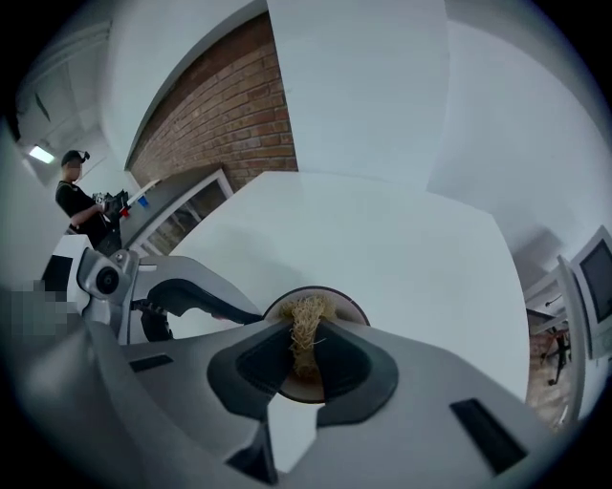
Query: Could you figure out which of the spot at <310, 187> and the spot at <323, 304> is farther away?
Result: The spot at <310, 187> lies farther out.
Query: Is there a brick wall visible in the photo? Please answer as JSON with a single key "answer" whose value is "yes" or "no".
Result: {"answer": "yes"}
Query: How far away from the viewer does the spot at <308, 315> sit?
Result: The camera is 10 cm from the spot at <308, 315>.
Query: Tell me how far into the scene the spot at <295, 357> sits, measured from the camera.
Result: It's about 10 cm away.
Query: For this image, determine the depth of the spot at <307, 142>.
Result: 39 cm or so.
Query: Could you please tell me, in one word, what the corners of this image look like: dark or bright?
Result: Dark
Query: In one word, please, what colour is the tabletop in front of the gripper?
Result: White
